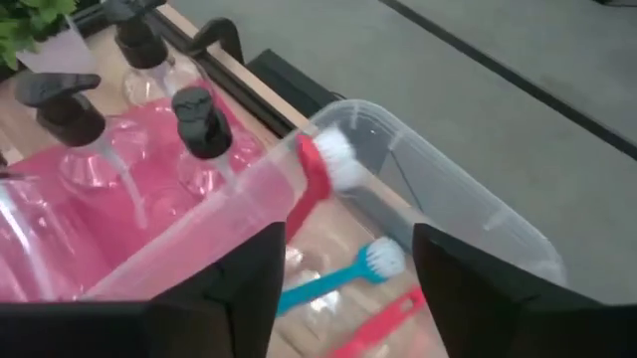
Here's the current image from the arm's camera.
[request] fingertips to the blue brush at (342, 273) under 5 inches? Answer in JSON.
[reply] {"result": false}
